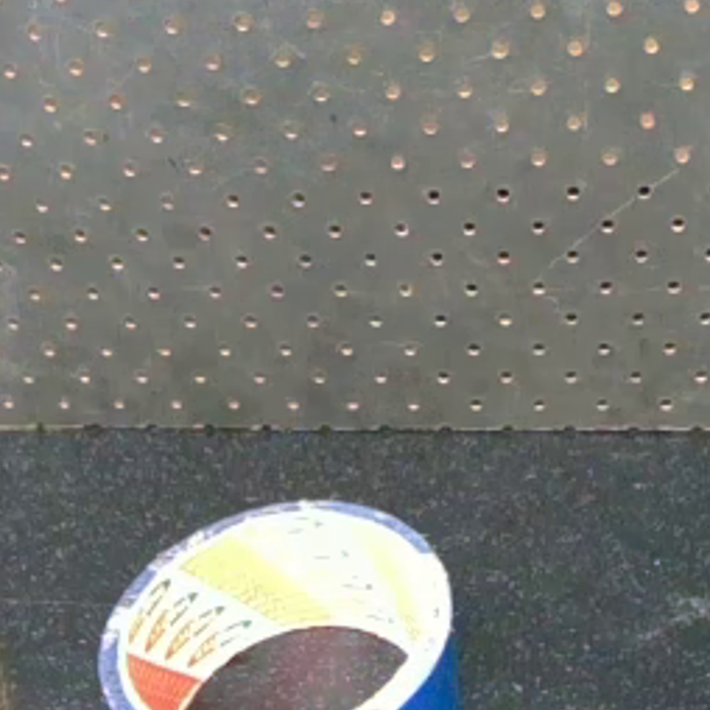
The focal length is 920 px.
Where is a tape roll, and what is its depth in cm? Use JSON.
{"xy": [294, 568], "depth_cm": 28.7}
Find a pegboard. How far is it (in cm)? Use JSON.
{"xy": [675, 127], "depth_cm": 31.8}
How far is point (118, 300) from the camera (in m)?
0.373
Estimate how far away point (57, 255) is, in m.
0.367
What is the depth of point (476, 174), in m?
0.334
